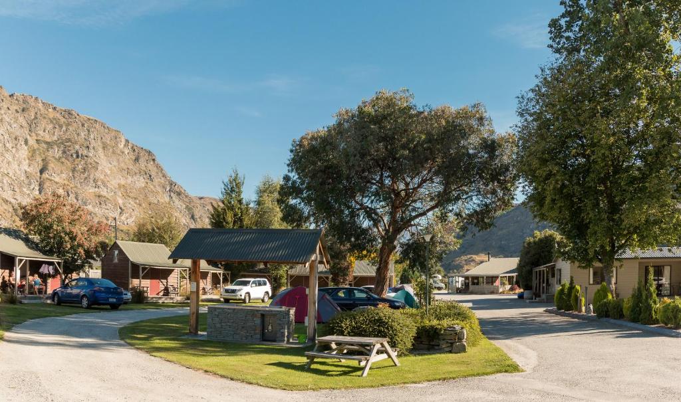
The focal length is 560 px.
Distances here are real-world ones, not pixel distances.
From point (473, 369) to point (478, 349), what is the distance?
2.87 meters

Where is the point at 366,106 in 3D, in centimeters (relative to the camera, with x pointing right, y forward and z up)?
(129, 2802, 476)

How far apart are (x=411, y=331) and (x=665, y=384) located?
18.7ft

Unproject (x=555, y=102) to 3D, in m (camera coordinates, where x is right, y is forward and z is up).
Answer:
(9.71, 25.09, 4.44)

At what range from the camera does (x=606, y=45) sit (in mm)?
22688

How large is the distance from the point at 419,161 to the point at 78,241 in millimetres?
25446

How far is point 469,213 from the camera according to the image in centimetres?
2955

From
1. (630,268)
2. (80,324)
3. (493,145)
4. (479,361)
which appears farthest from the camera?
(630,268)

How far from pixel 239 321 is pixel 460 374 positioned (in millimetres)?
7620

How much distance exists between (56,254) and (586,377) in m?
36.5

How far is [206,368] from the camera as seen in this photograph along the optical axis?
1180 cm

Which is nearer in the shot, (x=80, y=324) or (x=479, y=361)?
(x=479, y=361)

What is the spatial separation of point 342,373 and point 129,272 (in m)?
34.0

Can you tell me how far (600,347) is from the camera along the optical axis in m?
15.2

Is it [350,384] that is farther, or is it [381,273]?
[381,273]

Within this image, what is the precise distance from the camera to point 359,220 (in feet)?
94.8

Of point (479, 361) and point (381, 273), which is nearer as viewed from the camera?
point (479, 361)

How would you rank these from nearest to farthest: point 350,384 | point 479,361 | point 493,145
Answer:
1. point 350,384
2. point 479,361
3. point 493,145

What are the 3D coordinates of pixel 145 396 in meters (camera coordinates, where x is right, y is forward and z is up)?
(-3.17, 9.05, -3.18)

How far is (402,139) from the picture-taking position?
26641 millimetres

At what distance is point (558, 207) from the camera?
25.9 meters

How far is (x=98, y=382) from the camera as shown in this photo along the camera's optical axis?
991 centimetres

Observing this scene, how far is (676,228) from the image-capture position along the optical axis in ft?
80.7
